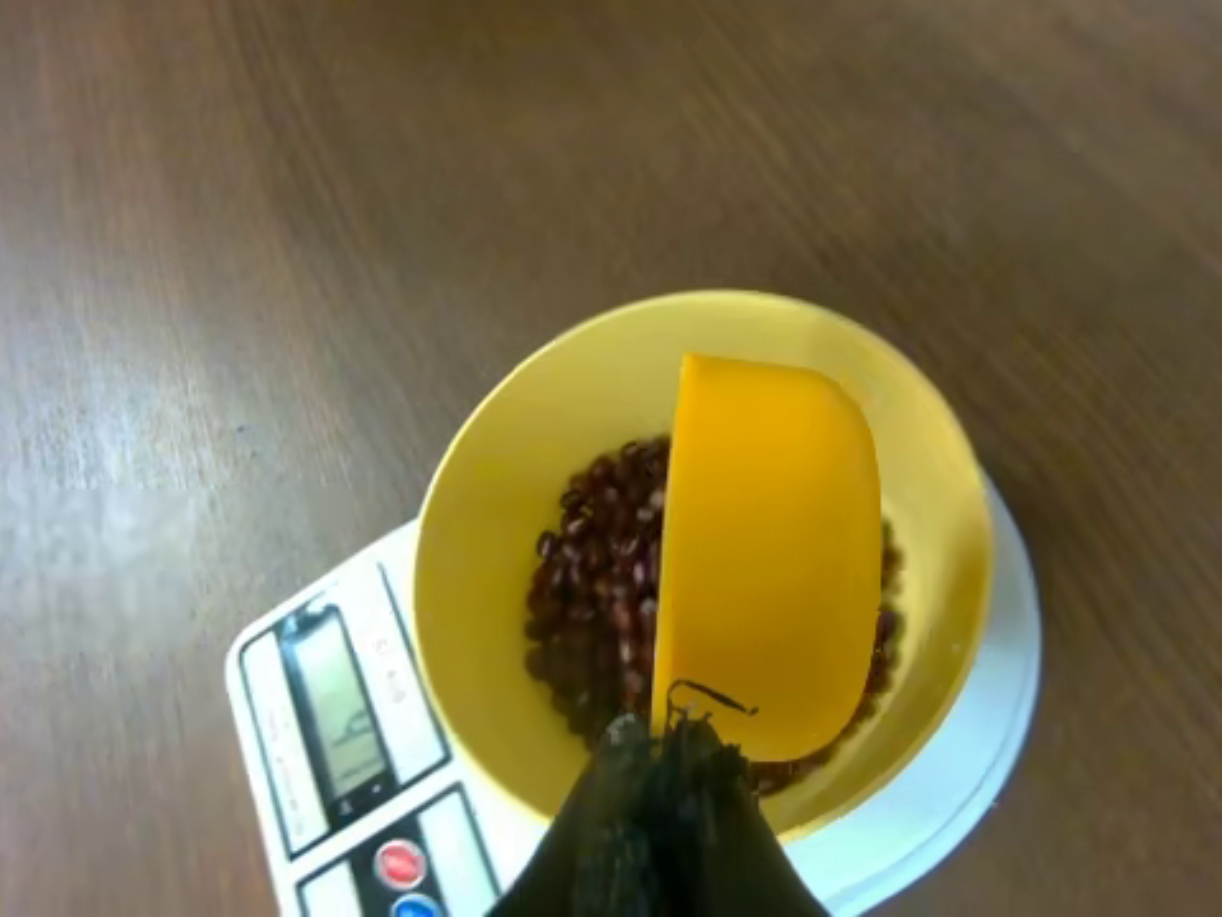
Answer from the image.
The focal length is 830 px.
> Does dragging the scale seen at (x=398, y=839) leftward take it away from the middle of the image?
yes
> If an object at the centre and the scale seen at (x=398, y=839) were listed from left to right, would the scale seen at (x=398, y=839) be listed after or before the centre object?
before
